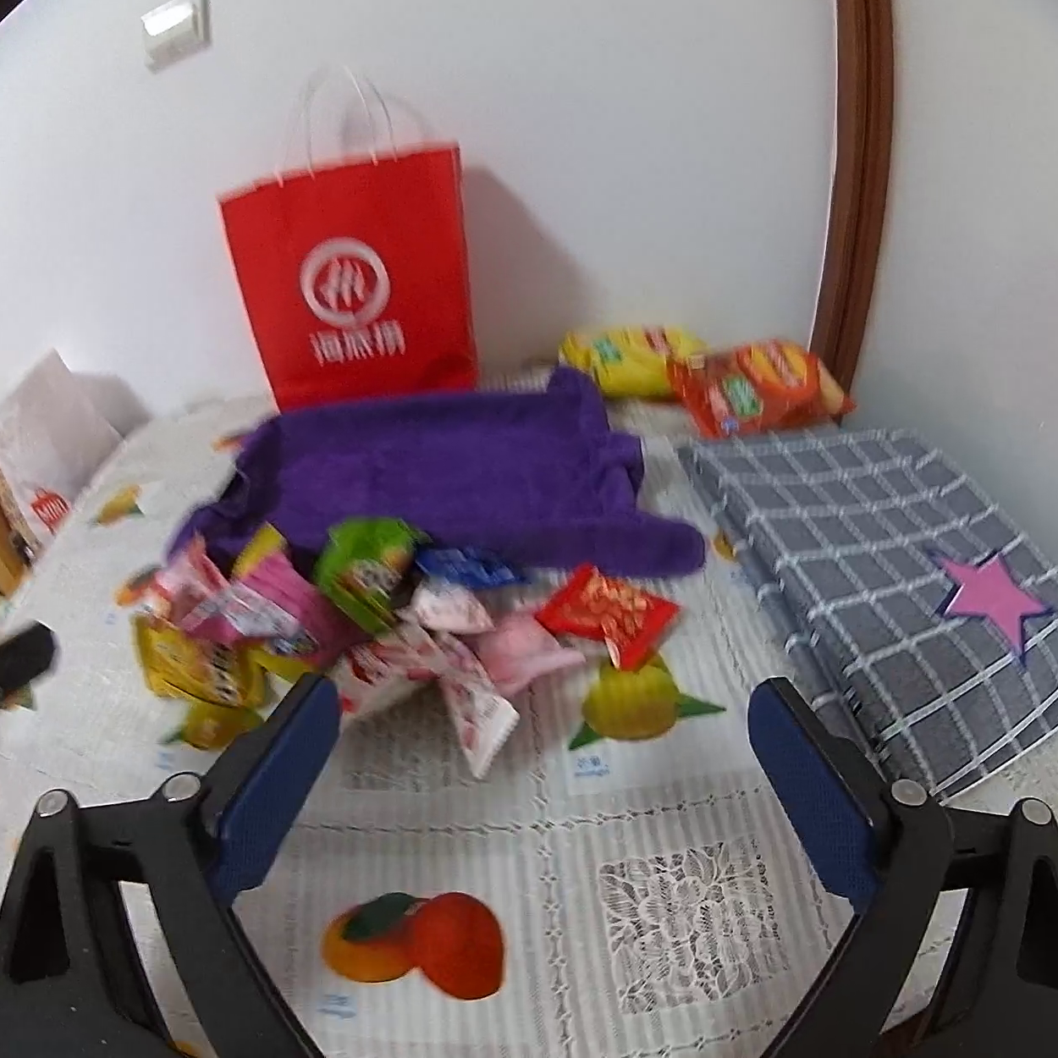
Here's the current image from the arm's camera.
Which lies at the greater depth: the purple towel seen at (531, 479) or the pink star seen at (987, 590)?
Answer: The purple towel, by depth.
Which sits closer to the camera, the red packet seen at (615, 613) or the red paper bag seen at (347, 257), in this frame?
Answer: It's the red packet.
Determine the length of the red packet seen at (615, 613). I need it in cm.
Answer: 6.7cm, roughly.
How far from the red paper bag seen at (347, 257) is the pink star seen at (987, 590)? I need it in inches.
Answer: ~23.4in
